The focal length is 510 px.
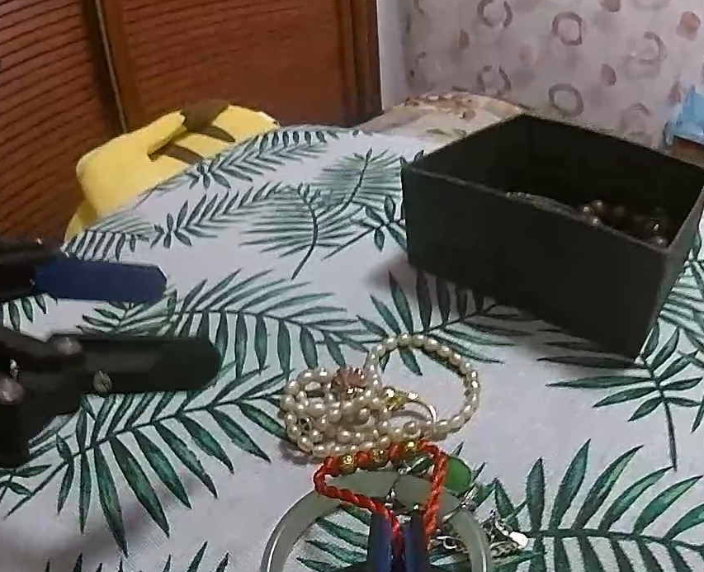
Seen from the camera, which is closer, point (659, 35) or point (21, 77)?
point (21, 77)

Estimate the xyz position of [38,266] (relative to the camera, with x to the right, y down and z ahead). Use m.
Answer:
(-0.127, -0.015, 0.180)

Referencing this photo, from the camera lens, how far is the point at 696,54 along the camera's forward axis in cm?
150.4

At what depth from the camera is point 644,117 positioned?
1.759m

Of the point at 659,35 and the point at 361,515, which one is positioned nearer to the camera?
the point at 361,515

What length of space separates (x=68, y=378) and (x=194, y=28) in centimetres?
103.7

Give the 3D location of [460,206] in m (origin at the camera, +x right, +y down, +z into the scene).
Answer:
(0.048, -0.037, 0.225)

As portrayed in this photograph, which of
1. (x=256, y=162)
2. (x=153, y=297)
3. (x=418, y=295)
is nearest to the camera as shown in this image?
(x=153, y=297)

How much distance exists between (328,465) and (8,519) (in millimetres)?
145

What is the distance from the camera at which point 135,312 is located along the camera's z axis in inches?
10.71

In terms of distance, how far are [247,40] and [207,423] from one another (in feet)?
3.578

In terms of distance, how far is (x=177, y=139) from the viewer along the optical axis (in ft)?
2.434

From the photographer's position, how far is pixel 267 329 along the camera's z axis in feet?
0.791

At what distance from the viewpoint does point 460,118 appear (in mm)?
1335

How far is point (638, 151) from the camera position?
262 millimetres

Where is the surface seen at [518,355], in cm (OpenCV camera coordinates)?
(7.1, 2.8, 20.7)

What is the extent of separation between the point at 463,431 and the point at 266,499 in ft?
0.250

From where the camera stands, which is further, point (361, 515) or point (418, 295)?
point (418, 295)

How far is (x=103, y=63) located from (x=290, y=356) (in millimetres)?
886

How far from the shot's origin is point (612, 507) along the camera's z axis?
142mm

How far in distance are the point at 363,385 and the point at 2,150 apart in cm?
86.2

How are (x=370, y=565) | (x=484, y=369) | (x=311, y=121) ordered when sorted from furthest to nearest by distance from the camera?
(x=311, y=121)
(x=484, y=369)
(x=370, y=565)

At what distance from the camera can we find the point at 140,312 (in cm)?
27.1
